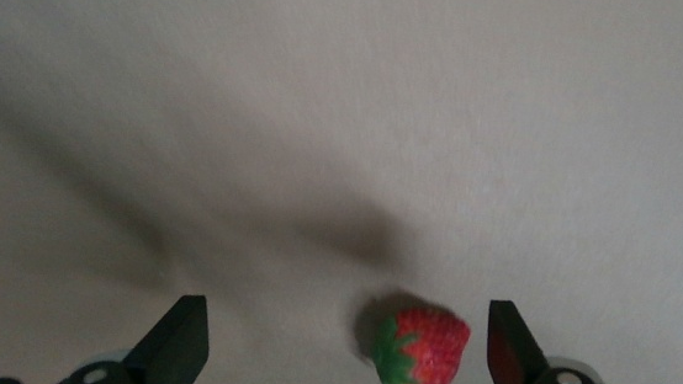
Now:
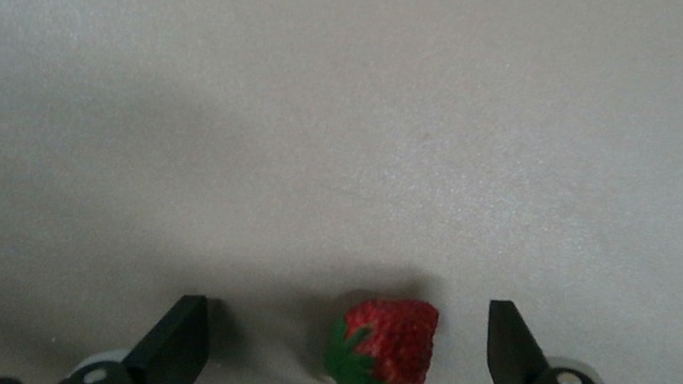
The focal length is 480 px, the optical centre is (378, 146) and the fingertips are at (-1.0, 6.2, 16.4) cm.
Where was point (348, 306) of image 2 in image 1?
[398, 307]
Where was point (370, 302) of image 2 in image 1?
[418, 311]
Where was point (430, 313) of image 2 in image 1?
[467, 333]
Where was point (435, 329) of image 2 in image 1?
[469, 347]
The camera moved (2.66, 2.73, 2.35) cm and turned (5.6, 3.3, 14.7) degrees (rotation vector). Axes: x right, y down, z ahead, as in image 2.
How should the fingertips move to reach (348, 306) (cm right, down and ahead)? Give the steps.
Same point in image 1: (398, 307)
Lens distortion: small
With the camera's turn undone = (398, 307) rotated by (-5.6, -3.3, -14.7) degrees = (419, 353)
Disparity in x = 419 - 348 = 71 px
Pixels from centre = 419 - 378 = 41 px
Depth = (focal length * move right - pixels from centre * move ahead) / disparity = (480 * 2.66 - 41 * 2.35) / 71 = (1276.8 - 96.35) / 71 = 1180.45 / 71 = 16.6 cm
Right of the camera = (x - centre x) * depth / focal length = (348 - 378) * 16.6 / 480 = -1.0 cm
Down from the camera = (y - centre y) * depth / focal length = (306 - 146) * 16.6 / 480 = 5.5 cm
Offset = (right, down, depth) - fingertips = (-1.0, 5.5, 16.6) - (-1.0, 6.2, 16.4) = (0.0, -0.7, 0.2) cm
Between the fingers? yes
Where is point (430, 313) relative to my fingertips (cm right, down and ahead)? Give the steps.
Same point in image 1: (467, 333)
Lens distortion: small
With the camera's turn undone = (467, 333) rotated by (-5.6, -3.3, -14.7) degrees = (494, 360)
Disparity in x = 494 - 430 = 64 px
Pixels from centre = 494 - 378 = 116 px
Depth = (focal length * move right - pixels from centre * move ahead) / disparity = (480 * 2.66 - 116 * 2.35) / 64 = (1276.8 - 272.6) / 64 = 1004.2 / 64 = 15.7 cm
Right of the camera = (x - centre x) * depth / focal length = (430 - 378) * 15.7 / 480 = 1.7 cm
Down from the camera = (y - centre y) * depth / focal length = (313 - 146) * 15.7 / 480 = 5.5 cm
Offset = (right, down, depth) - fingertips = (1.7, 5.5, 15.7) - (-1.0, 6.2, 16.4) = (2.7, -0.7, -0.7) cm
Between the fingers? maybe
